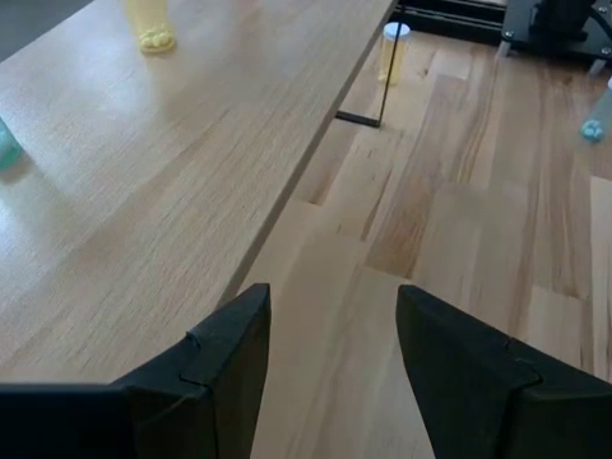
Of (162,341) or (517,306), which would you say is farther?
(517,306)

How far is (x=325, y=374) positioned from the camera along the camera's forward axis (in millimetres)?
283

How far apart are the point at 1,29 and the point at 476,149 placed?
2594 mm

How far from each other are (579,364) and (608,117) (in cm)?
25.9

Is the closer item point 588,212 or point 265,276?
point 265,276

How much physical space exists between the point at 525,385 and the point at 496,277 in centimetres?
29.2

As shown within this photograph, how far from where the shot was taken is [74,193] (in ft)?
0.599

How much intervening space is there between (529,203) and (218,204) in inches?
12.08

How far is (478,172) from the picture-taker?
1.288 ft

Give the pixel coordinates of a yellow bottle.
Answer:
(386, 56)

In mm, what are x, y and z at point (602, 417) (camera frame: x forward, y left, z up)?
(45, -33, -21)

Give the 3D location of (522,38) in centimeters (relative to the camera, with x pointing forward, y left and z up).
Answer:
(49.4, -25.9, 22.9)

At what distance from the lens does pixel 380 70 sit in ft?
1.584

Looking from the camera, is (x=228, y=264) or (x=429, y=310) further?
(x=228, y=264)

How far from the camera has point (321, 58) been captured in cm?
24.7

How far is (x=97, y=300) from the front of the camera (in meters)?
0.152

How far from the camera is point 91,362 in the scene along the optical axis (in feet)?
0.454

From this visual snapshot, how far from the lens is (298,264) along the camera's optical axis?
1.091 feet
